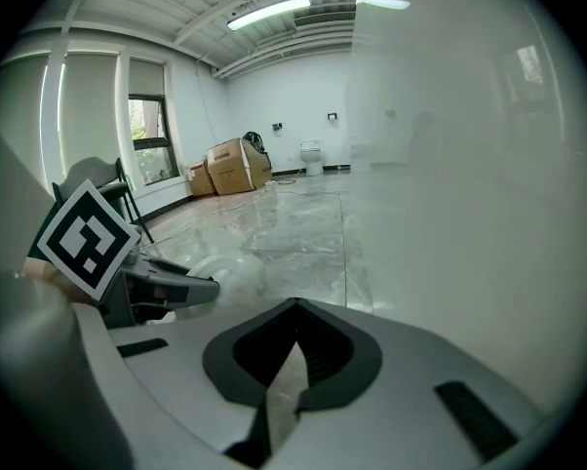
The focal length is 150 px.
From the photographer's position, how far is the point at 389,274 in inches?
8.22

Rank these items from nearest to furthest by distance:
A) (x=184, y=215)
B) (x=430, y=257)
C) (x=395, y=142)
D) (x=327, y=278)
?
(x=430, y=257)
(x=395, y=142)
(x=327, y=278)
(x=184, y=215)

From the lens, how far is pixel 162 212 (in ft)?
5.22

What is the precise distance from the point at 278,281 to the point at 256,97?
361.5 cm

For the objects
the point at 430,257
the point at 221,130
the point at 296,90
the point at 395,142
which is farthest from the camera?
the point at 221,130

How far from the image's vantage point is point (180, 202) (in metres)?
1.84

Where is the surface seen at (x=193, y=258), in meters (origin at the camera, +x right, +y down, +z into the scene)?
(-0.414, 0.102, 0.543)

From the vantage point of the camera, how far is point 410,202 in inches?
5.34

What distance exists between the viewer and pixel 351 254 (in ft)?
1.42

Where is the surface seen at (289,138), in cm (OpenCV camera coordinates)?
(-9.7, -193.8, 263.2)

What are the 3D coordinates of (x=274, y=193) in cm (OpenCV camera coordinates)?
(-18.7, -40.5, 139.6)

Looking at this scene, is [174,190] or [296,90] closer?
[174,190]

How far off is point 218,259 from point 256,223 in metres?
0.59

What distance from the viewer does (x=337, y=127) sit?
2.30m

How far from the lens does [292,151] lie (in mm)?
2752

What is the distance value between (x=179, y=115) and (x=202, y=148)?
2.211ft

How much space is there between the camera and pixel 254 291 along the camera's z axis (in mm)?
198

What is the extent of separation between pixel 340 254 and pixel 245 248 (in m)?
0.36

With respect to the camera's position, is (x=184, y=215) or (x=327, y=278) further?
(x=184, y=215)

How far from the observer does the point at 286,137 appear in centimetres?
262.4

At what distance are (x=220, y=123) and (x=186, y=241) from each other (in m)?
2.95

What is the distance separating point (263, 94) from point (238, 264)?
3.60 metres

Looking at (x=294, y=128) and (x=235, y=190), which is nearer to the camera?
(x=235, y=190)
